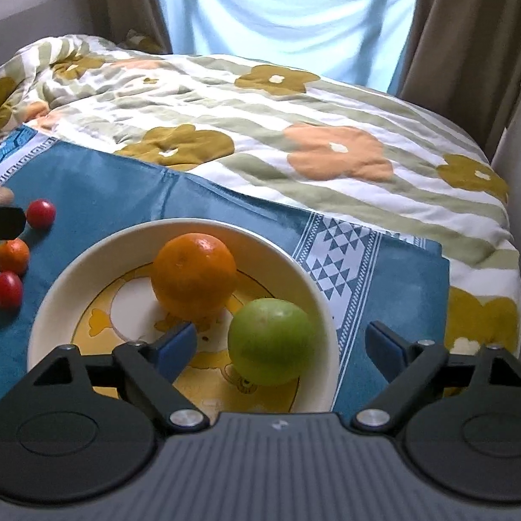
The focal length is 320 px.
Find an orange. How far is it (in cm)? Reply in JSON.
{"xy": [192, 276], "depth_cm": 19.1}
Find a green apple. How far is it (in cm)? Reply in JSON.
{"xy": [270, 335], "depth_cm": 17.0}
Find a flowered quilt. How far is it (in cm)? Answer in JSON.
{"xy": [273, 132], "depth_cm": 76.4}
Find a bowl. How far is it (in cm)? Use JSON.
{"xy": [100, 305], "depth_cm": 21.2}
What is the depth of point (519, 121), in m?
0.866
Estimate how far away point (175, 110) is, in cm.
84.5
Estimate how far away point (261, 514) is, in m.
0.034
